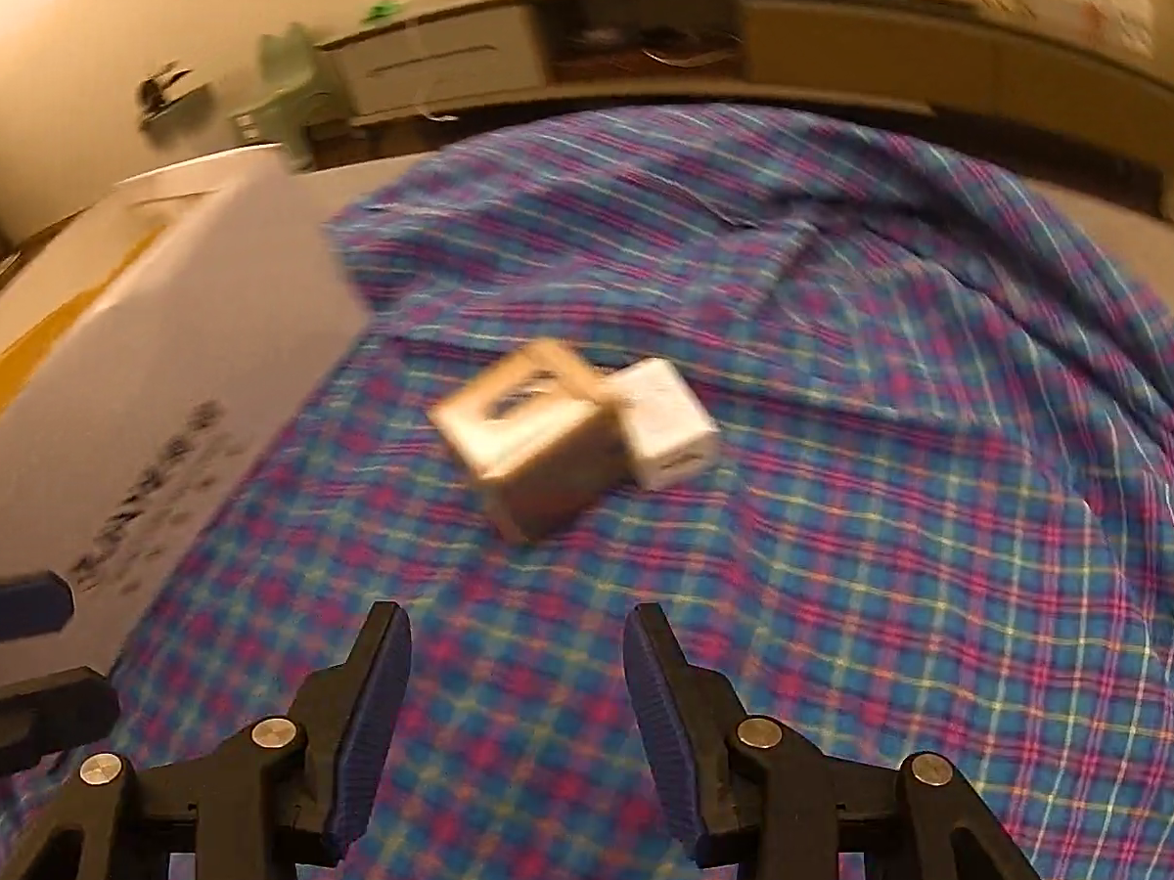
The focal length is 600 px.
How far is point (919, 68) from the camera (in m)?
0.832
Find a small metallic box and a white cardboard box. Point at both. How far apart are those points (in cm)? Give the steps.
Small metallic box: pixel (534, 432), depth ~ 18.9 cm
White cardboard box: pixel (132, 432), depth ~ 21.5 cm
Offset in the image plane ~ 16.6 cm
Depth offset = 21.5 - 18.9 = 2.6 cm
Total distance = sqrt(offset in the image plane**2 + depth offset**2) = sqrt(16.6**2 + 2.6**2) = 16.8 cm
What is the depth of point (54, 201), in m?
2.937
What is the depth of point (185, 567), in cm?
25.7
